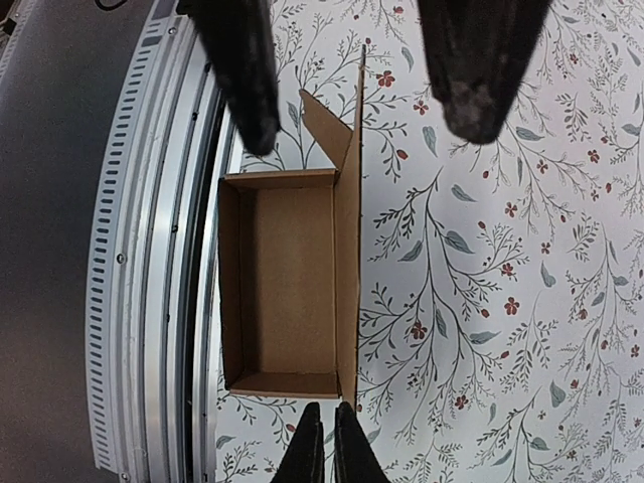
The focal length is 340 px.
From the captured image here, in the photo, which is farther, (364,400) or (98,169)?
(98,169)

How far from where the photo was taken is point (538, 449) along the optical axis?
0.277 meters

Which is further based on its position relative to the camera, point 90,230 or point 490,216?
point 90,230

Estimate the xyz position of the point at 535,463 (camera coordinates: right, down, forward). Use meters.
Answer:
(0.237, 0.251, 0.276)

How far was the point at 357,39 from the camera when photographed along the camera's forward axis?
321 mm

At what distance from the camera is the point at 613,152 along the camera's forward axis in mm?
291

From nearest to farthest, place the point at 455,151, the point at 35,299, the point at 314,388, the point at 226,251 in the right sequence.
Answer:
1. the point at 314,388
2. the point at 226,251
3. the point at 455,151
4. the point at 35,299

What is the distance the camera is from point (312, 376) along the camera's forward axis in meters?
0.290

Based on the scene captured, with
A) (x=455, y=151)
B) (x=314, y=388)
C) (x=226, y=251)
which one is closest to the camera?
(x=314, y=388)

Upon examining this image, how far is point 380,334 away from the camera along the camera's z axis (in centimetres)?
30.1

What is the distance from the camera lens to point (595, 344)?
280mm

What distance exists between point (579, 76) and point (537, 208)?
18.8 centimetres

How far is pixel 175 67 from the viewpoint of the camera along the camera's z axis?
1.094 feet

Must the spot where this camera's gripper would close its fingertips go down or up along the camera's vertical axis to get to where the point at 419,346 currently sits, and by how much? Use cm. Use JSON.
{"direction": "down", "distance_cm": 4.6}

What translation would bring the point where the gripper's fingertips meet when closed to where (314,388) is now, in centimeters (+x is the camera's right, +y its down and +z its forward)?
(-0.9, 7.0, 17.0)

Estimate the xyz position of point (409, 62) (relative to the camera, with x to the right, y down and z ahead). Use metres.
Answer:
(0.088, -0.182, 0.315)

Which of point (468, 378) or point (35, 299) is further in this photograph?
point (35, 299)

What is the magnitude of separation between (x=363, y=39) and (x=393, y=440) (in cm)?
41.0

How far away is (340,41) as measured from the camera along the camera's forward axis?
1.057 ft

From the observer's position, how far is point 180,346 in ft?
1.036

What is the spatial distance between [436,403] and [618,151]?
35.3 centimetres

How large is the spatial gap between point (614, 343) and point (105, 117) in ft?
2.130

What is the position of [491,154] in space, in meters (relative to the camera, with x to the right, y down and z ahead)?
(0.165, -0.083, 0.303)

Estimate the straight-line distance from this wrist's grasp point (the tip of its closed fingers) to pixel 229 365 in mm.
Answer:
204

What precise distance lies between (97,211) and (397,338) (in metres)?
0.347

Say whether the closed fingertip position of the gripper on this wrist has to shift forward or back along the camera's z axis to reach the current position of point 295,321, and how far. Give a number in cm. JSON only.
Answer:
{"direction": "forward", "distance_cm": 21.2}

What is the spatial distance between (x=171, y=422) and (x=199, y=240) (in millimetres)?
201
